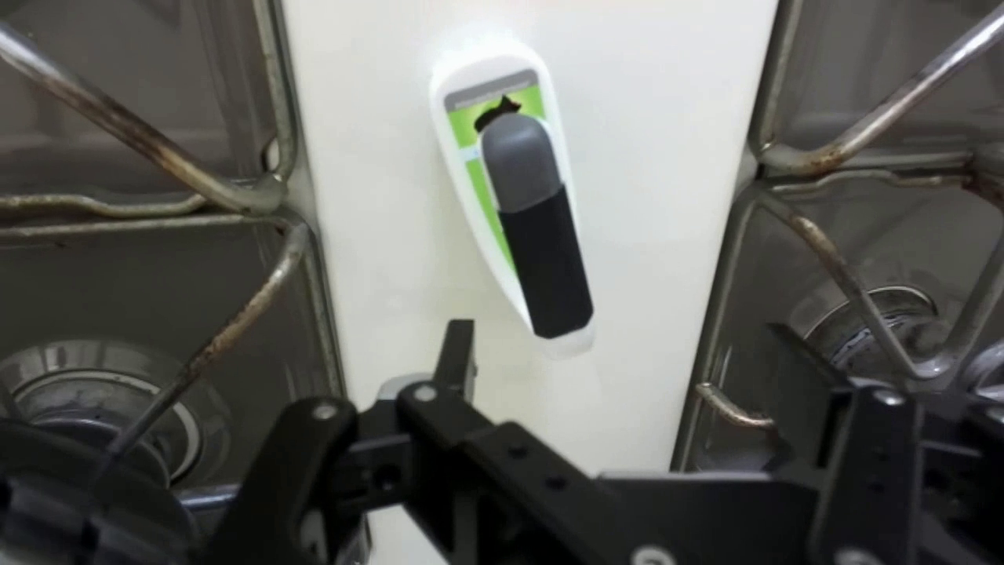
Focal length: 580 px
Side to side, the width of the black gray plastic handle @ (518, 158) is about 1.9 centimeters.
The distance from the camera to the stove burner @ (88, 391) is 24.2 centimeters.
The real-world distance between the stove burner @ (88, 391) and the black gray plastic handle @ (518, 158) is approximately 21.7 centimeters.
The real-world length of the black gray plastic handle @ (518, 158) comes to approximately 6.7 centimeters.
